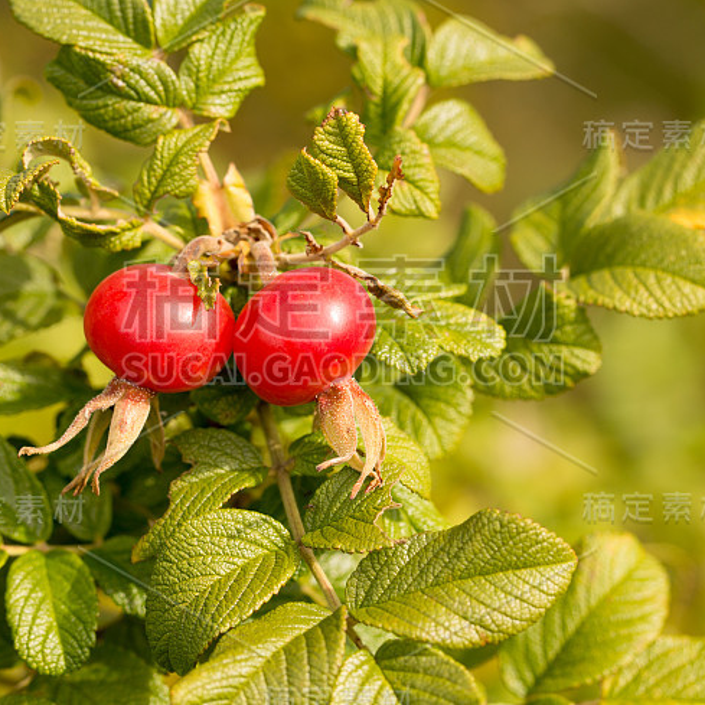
1. What depth does the camera see the pair of red rose hip at?
A) 15.6 inches
B) 9.3 inches
B
2. I want to know how far the shiny red fruit seen at x=157, y=329 is from the green leaf seen at x=462, y=580.
A) 5.1 inches
B) 2.6 inches
C) 10.2 inches
D) 1.3 inches
B
3. what depth is the shiny red fruit seen at x=157, y=329 at
A) 18.9 inches
B) 9.3 inches
B
4. Tell me: the green leaf seen at x=462, y=580 or the surface at x=678, y=303, which is nearer the camera?
A) the surface at x=678, y=303
B) the green leaf seen at x=462, y=580
B
5. Let me check the distance from the pair of red rose hip seen at x=261, y=345 to the surface at x=508, y=534.
A) 1.4 inches
B) 2.0 inches
C) 0.9 inches
B
6. Depth reading at the surface at x=463, y=340?
A) 10.0 inches
B) 19.0 inches
A
7. the depth at the surface at x=13, y=550?
A) 4.0 inches
B) 6.4 inches
C) 10.3 inches
C
8. From where this photo was taken, how far away is the surface at x=508, y=534?
A) 34.8 inches
B) 9.2 inches
C) 4.7 inches
D) 17.9 inches
B
